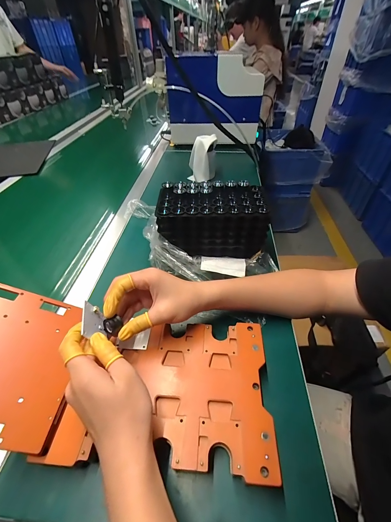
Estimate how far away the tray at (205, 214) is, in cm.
44.7
